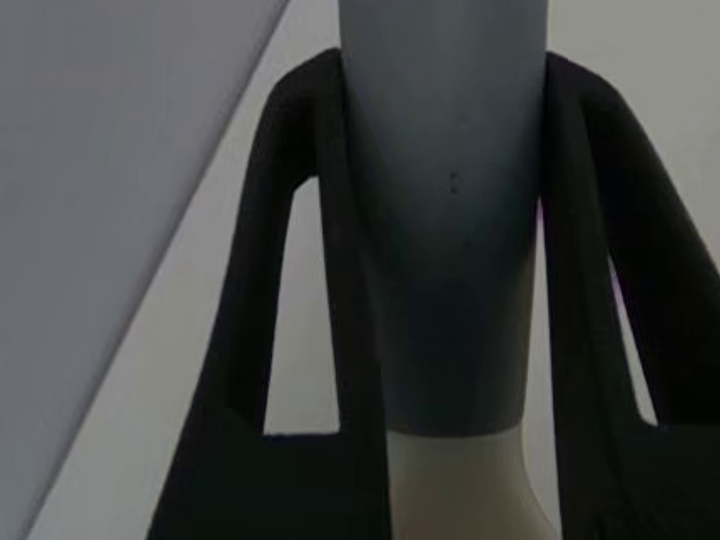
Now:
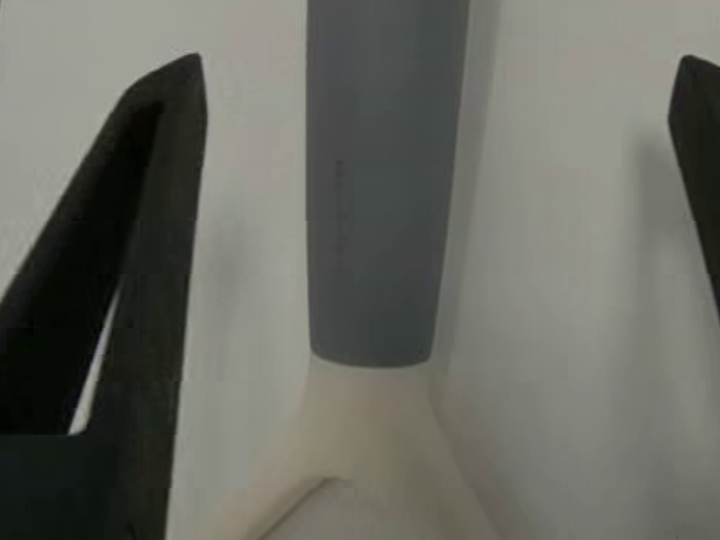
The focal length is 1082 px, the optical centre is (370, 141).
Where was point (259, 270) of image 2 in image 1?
hidden
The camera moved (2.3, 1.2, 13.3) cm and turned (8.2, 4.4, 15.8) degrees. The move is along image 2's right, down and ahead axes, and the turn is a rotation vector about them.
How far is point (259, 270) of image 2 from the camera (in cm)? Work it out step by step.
In image 1: hidden, so can't triangulate
Estimated depth: about 18.2 cm
